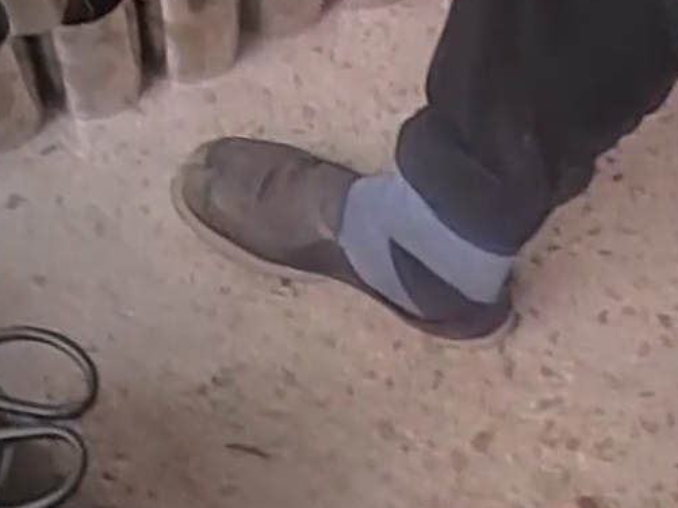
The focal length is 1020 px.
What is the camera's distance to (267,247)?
0.763 m

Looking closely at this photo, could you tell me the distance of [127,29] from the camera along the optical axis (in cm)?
79.7

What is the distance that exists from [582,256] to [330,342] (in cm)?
21.8

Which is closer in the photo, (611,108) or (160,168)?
(611,108)

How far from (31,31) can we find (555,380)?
477mm

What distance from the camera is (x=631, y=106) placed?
58.4 cm

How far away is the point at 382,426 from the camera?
2.513 ft

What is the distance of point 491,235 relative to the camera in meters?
0.681

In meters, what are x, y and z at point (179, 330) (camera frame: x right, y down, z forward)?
(-0.124, 0.059, 0.789)

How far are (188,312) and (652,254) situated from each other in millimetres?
373

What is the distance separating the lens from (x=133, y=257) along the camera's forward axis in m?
0.813

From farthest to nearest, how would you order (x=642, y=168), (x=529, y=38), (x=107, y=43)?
(x=642, y=168)
(x=107, y=43)
(x=529, y=38)

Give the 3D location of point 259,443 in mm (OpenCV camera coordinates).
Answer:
(-59, 138, 755)

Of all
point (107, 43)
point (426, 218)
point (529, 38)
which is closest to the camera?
point (529, 38)

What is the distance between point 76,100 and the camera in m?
0.850

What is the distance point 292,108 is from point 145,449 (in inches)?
12.66

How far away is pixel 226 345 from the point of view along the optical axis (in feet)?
2.575

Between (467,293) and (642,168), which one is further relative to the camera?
(642,168)

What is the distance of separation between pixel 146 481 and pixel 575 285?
36.5 centimetres

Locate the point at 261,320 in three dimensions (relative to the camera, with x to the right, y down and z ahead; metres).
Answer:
(-0.060, 0.052, 0.795)

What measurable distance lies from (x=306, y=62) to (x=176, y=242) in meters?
0.211

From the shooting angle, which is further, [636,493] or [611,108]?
[636,493]

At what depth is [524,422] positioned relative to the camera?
0.781 metres
